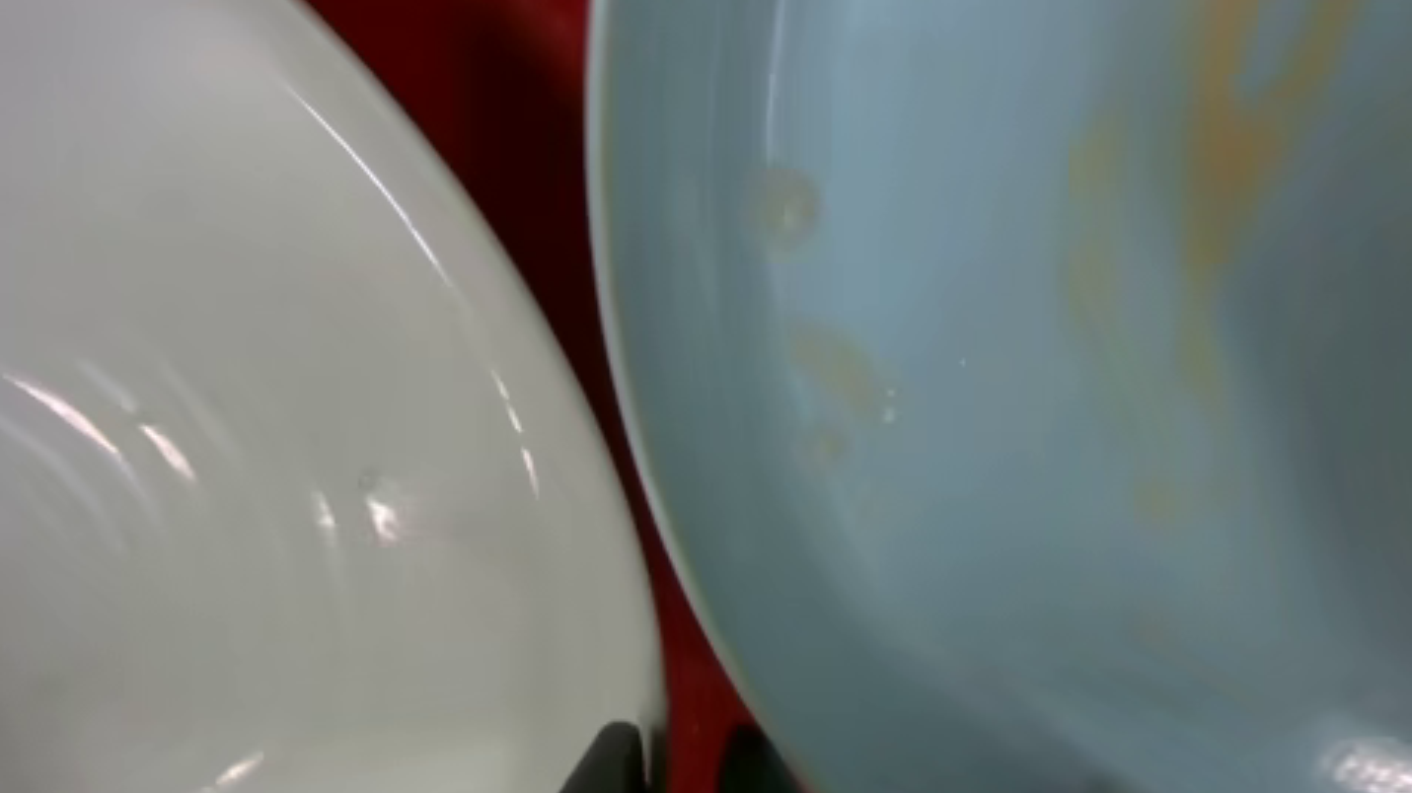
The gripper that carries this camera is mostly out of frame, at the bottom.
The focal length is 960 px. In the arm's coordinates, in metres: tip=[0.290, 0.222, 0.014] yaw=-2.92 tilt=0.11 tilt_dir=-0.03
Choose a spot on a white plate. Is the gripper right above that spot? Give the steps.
White plate: at (128, 477)
Spot straight below the gripper: (697, 654)
Offset right in the image ≈ -0.072 m
Offset up in the image ≈ 0.016 m
Image right, in the arm's axes = (cos(yaw), sin(yaw)) = (cos(-2.92), sin(-2.92)) = (-0.976, -0.220)
Image up, in the arm's axes = (-sin(yaw), cos(yaw)) = (0.220, -0.976)
Move = offset right × image right + offset up × image up = -0.072 × (-0.976, -0.220) + 0.016 × (0.220, -0.976) = (0.074, 0.000) m
Target = tip + move = (0.290, 0.222) + (0.074, 0.000) = (0.364, 0.222) m
Distance to move = √(0.074² + 0.000²) = 0.074 m
Lined up (within 0.02 m)? 0.074 ≥ 0.02, so no
